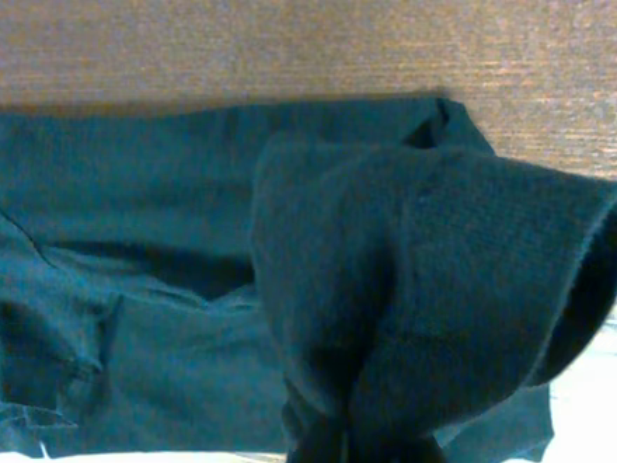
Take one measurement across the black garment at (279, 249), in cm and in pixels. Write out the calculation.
True size ≈ 15.4 cm
Edges: (279, 105), (279, 451)
Size in the image = 451 - 105 = 346 px
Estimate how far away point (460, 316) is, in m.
0.088
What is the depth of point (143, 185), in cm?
21.3
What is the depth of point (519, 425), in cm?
17.5
